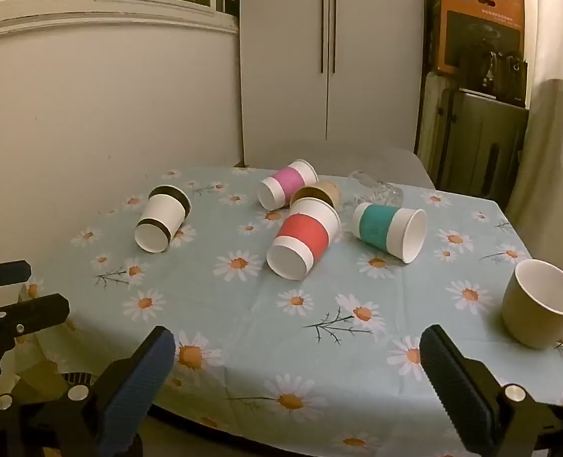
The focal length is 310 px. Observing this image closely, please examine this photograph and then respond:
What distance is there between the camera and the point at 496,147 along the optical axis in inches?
37.72

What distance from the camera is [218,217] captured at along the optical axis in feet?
1.682

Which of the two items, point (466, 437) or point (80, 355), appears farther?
point (80, 355)

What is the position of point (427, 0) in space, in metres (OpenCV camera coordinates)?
(0.726, -1.193, 1.110)

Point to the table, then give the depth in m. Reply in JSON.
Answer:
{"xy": [249, 363], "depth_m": 0.264}

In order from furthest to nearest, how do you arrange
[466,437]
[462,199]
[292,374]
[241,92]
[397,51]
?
[241,92] > [397,51] > [462,199] > [292,374] > [466,437]

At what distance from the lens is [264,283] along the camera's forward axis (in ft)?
1.198

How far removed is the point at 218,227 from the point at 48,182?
0.574 metres

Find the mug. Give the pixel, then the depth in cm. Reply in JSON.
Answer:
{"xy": [540, 309], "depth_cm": 21.1}

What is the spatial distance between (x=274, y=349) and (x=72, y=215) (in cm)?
79.1

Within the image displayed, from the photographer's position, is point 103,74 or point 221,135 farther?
point 221,135

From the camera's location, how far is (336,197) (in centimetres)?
46.6

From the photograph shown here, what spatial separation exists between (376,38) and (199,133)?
1.026m

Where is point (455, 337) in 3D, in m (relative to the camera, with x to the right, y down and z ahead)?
(0.184, 0.114, 0.272)

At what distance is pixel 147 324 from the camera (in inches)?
12.00

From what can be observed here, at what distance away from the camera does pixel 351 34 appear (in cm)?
133.6

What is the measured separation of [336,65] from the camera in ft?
4.743

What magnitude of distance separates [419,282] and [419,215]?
0.088 metres

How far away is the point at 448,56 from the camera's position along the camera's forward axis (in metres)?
1.033
